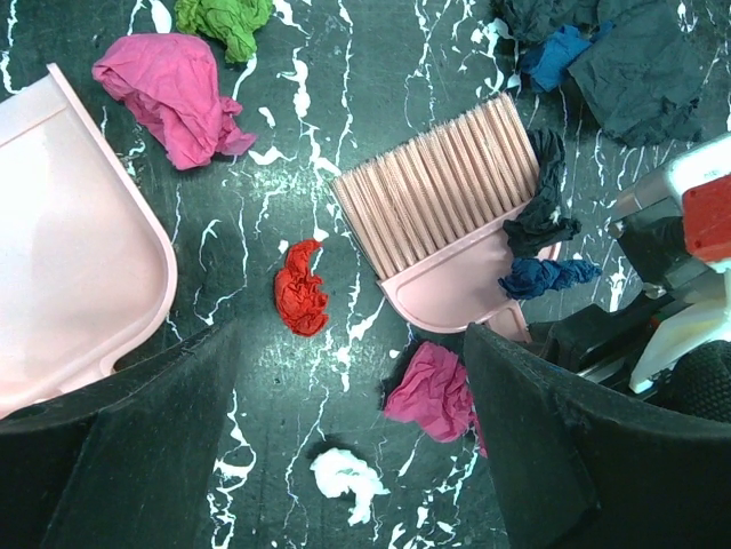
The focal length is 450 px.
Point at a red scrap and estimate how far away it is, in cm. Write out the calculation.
Location: (300, 300)
Endpoints: (294, 246), (306, 335)
Size in pixels = √((306 - 294)² + (335 - 246)²) = 90 px
Actual size ≈ 4.8 cm
Depth = focal length · actual size / size in pixels = 450 · 4.8 / 90 = 24.0 cm
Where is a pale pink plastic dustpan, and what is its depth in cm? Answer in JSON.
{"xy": [89, 271], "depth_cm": 22.1}
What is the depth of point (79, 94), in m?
0.211
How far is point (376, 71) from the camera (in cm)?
24.4
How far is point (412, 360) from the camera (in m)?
0.262
